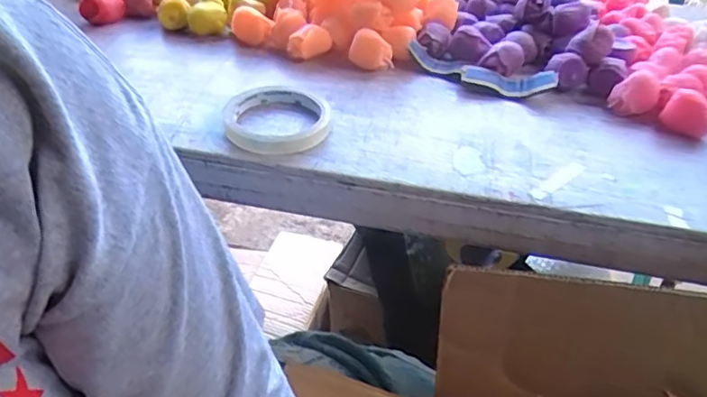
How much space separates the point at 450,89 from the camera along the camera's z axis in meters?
0.553

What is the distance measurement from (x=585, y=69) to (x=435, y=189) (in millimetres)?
243

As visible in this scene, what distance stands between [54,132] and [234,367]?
0.159 metres

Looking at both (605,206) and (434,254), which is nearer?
(605,206)

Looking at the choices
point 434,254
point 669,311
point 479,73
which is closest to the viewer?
point 669,311

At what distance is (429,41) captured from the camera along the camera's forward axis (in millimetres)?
578

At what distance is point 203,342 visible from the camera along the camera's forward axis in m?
0.269

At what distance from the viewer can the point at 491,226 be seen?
42.7cm

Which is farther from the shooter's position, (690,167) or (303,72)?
(303,72)

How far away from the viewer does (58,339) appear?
228 millimetres

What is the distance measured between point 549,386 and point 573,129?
227 millimetres

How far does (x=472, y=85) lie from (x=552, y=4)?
173 mm

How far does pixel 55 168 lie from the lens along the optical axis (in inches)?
7.21

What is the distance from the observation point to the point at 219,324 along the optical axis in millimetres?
277

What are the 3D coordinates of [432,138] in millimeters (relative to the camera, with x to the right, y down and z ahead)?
(67, -51, 472)

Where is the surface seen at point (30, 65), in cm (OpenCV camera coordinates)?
(-10.1, -4.2, 17.4)

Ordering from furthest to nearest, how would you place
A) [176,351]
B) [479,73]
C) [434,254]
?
[434,254]
[479,73]
[176,351]

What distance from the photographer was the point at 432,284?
2.271 feet

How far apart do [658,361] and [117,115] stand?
0.395m

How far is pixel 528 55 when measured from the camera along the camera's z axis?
0.593 meters

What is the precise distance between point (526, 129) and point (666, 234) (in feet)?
0.483

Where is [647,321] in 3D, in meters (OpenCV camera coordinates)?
(0.208, 0.087, 0.393)

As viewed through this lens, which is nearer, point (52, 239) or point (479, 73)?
point (52, 239)
